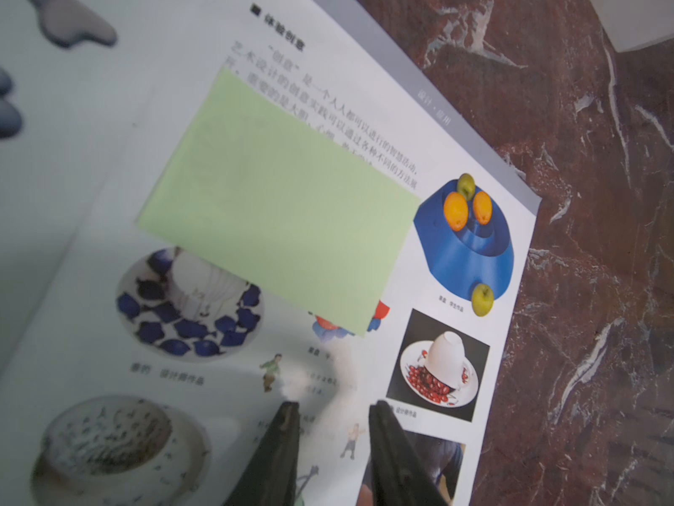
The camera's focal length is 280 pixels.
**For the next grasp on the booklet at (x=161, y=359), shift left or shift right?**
Left

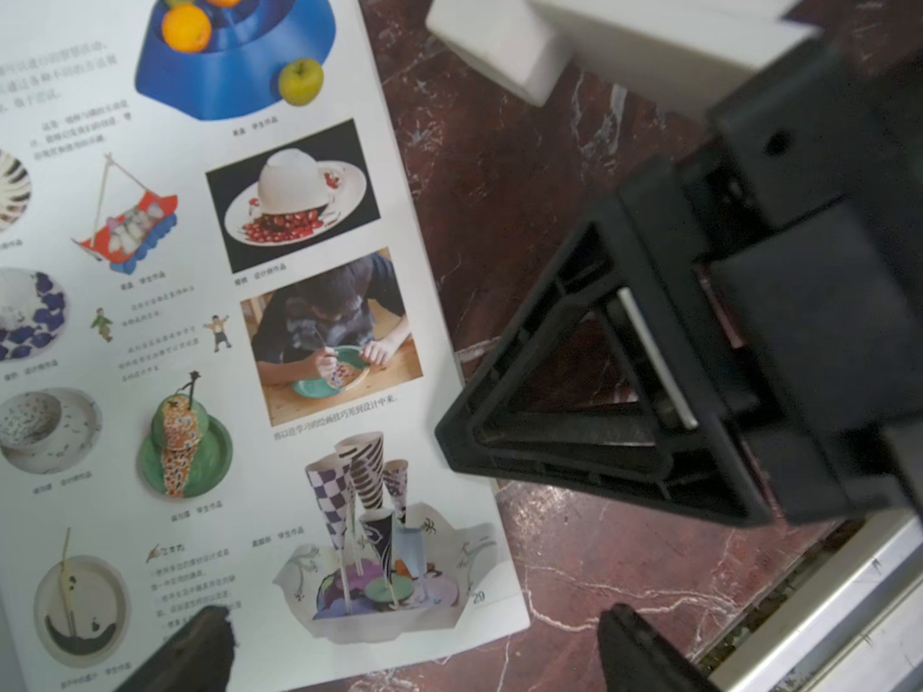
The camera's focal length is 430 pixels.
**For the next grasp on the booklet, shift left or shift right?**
Left

